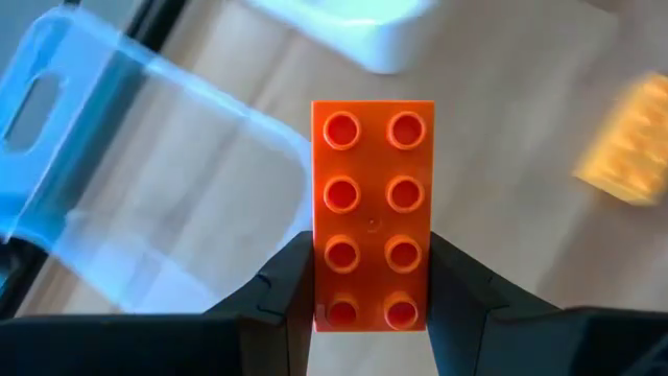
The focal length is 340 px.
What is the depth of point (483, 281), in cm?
7.3
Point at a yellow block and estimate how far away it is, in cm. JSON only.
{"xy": [622, 166], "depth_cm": 18.2}
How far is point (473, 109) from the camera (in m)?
0.21
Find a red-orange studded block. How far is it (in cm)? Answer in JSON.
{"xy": [372, 136], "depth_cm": 8.7}
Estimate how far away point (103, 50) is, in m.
0.22
